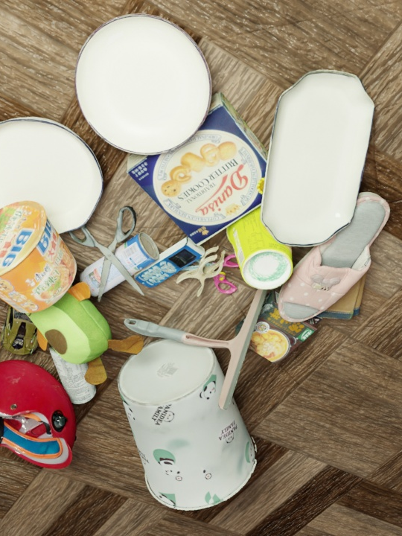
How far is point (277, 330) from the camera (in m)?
1.242
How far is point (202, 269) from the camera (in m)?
1.153
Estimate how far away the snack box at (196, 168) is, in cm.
105.7
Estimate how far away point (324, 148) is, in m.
1.004
